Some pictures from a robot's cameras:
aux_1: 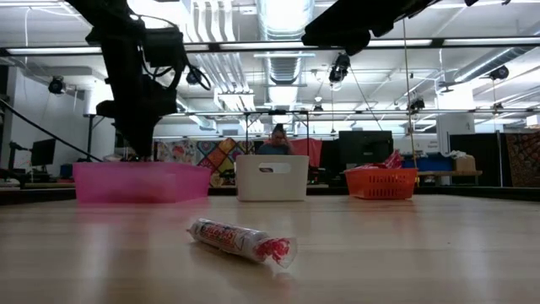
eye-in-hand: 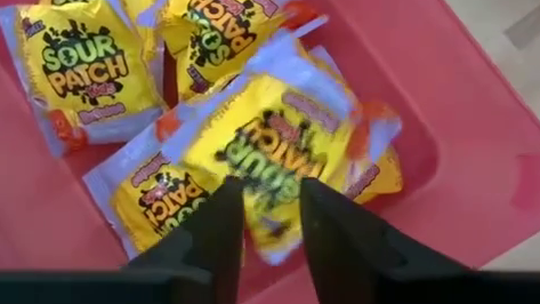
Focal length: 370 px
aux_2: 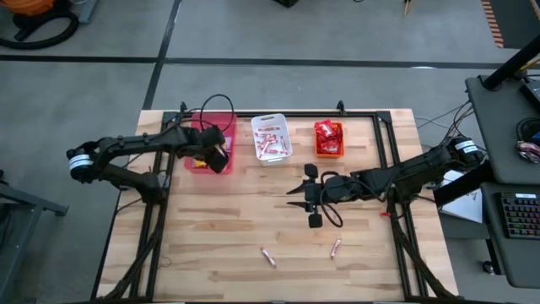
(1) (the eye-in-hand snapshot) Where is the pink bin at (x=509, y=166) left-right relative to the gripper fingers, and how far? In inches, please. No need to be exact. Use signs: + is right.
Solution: 5
